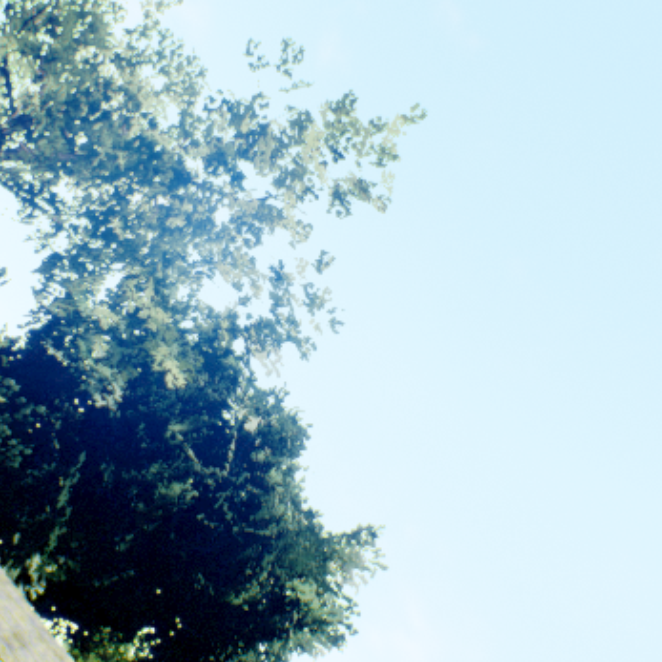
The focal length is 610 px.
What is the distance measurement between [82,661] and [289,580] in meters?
36.0

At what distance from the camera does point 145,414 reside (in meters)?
49.1

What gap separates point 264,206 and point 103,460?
131ft

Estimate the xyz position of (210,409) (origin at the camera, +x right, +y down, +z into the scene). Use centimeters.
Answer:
(-1001, 618, 4881)

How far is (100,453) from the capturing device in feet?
152

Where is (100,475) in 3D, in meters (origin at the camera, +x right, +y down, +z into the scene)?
(-19.14, 11.73, 48.89)

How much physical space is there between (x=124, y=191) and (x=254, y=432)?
3037cm

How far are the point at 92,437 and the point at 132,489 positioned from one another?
28.7 feet

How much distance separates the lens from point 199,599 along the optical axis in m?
50.2

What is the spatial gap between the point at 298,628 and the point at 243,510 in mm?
9283

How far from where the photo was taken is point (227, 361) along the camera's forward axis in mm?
55269

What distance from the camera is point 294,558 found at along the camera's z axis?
48829 mm

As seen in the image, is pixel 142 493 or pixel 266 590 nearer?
pixel 142 493

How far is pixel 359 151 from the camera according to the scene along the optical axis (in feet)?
60.9

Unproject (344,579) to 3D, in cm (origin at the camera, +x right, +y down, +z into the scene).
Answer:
(62, 2026, 5222)

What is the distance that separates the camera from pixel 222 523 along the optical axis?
48094 mm

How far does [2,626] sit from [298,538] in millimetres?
31134

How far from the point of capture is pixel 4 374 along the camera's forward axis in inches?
1852

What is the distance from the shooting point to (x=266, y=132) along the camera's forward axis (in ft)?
58.6

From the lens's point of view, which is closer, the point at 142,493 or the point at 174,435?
the point at 142,493
